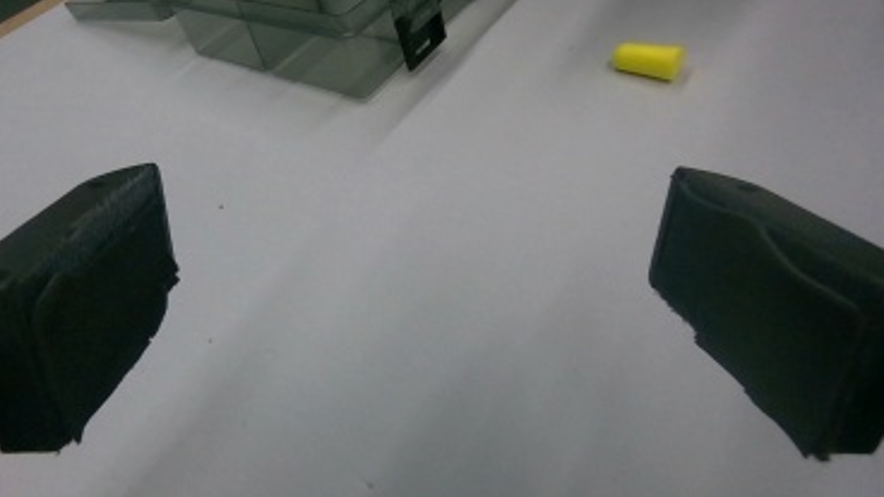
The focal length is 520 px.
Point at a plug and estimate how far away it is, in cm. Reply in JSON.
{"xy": [649, 61], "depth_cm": 19.9}
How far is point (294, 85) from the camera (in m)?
0.253
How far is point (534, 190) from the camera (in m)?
0.178
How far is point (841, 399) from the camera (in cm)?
6.0
